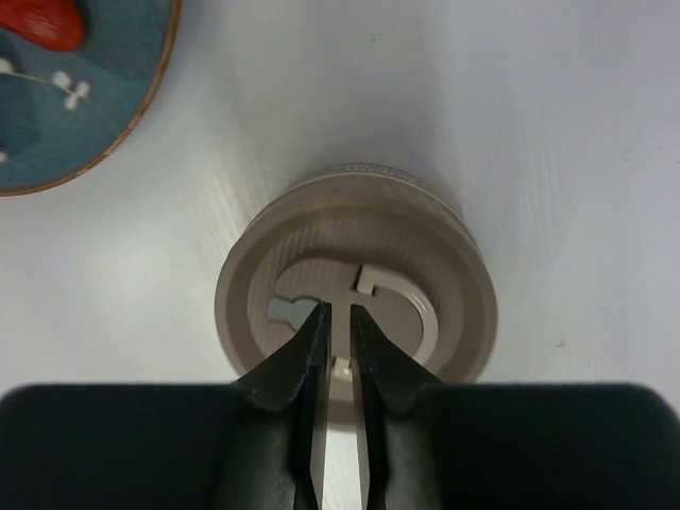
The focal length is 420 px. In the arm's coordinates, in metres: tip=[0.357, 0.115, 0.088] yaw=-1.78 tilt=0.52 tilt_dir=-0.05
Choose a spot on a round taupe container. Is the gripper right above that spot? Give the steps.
Round taupe container: at (359, 234)
Going straight down, the gripper lands at: (343, 295)
Error right in the image ≈ 0.006 m
Error up in the image ≈ 0.025 m
Image right, in the arm's axes = (cos(yaw), sin(yaw)) = (cos(-1.78), sin(-1.78)) = (-0.208, -0.978)
Image up, in the arm's axes = (-sin(yaw), cos(yaw)) = (0.978, -0.208)
Move = error right × image right + error up × image up = 0.006 × (-0.208, -0.978) + 0.025 × (0.978, -0.208) = (0.023, -0.011) m
Target = tip + move = (0.357, 0.115) + (0.023, -0.011) = (0.380, 0.104) m
Distance to move = √(0.023² + (-0.011)²) = 0.025 m
Lined up (within 0.02 m)? 0.025 ≥ 0.02, so no
